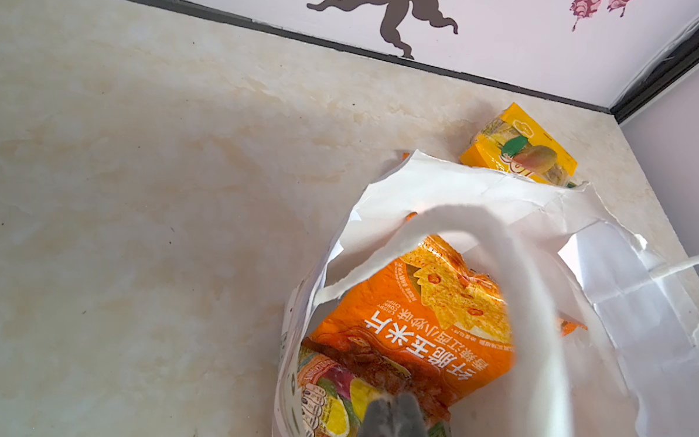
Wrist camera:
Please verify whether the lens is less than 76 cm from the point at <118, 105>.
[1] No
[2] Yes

[2]

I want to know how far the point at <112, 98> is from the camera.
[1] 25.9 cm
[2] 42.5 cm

[2]

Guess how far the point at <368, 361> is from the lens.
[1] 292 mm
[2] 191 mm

[1]

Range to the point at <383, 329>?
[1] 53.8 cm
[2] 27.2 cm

[2]

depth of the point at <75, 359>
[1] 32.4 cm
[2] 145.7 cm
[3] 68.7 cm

[1]

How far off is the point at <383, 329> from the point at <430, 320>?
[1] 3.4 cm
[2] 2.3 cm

[1]

